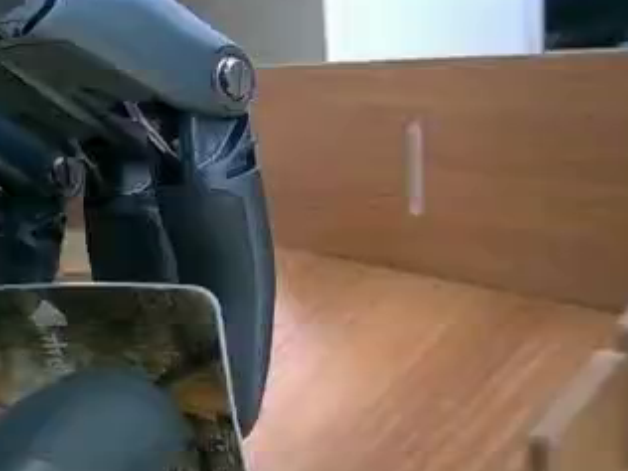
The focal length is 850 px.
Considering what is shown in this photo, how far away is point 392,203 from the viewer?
0.287m

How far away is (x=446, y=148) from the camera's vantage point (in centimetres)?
26.9

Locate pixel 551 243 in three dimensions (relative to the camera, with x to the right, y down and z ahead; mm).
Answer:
(65, 2, 253)

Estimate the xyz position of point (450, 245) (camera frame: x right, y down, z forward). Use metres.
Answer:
(0.041, 0.003, 0.275)

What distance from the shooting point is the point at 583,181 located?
0.244 meters

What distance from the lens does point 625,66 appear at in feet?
0.758

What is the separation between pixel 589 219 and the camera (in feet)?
0.804

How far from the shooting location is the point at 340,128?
296 mm

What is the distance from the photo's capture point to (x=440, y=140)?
0.887 ft

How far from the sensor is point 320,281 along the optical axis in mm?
298

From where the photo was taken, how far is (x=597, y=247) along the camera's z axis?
24.5 cm
